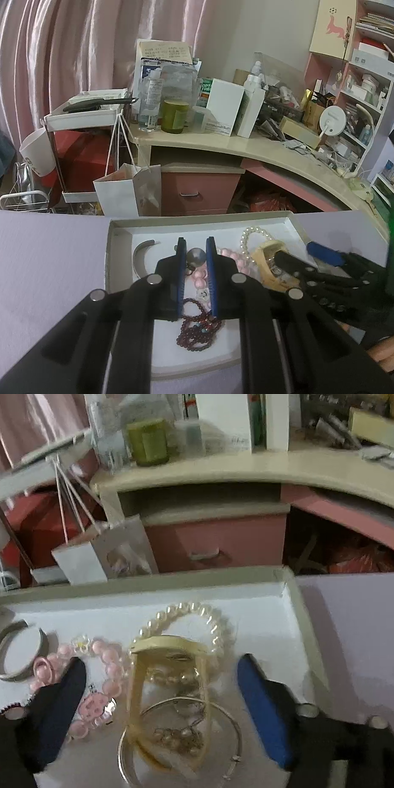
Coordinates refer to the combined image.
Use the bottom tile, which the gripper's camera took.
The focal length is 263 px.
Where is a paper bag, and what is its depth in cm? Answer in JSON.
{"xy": [99, 558], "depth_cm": 48.0}
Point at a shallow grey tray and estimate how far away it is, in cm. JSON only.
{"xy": [303, 622], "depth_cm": 15.6}
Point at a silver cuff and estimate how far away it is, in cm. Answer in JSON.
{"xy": [16, 651], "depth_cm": 21.3}
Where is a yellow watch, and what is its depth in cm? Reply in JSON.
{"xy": [169, 651], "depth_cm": 15.2}
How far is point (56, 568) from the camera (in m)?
0.600
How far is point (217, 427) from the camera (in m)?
0.454
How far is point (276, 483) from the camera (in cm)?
51.2
